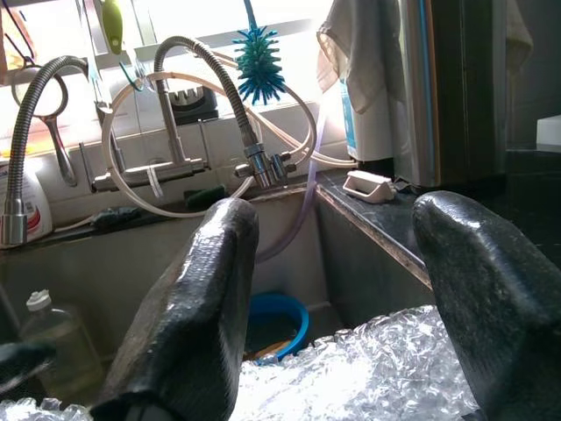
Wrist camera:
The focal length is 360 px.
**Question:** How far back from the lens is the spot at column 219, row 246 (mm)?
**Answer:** 68 mm

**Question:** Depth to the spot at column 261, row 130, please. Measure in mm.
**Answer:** 560 mm

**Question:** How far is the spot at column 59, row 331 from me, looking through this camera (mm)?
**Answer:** 500 mm

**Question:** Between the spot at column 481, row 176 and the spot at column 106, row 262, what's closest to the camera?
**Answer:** The spot at column 481, row 176

